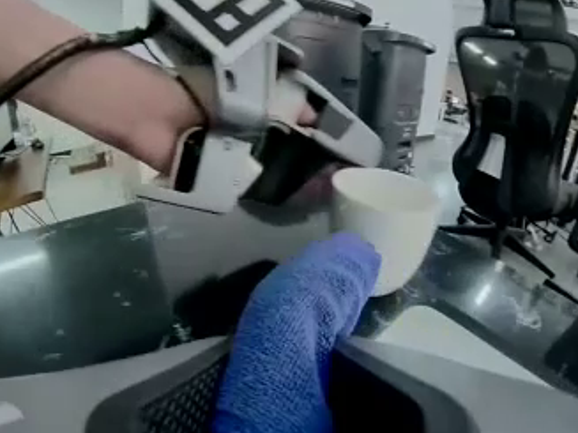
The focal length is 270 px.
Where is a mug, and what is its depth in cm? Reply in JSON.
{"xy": [382, 223], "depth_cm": 16.8}
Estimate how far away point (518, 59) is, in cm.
62.1
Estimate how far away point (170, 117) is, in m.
0.146
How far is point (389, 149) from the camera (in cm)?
161.1
